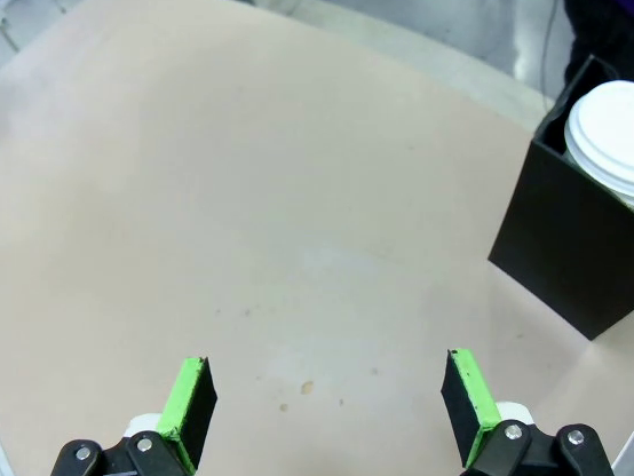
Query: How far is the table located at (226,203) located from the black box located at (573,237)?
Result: 29.6 cm.
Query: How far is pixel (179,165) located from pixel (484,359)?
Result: 34.8 cm.
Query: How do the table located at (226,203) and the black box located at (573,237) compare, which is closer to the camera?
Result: The black box.
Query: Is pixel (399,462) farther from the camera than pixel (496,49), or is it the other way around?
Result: Pixel (496,49).
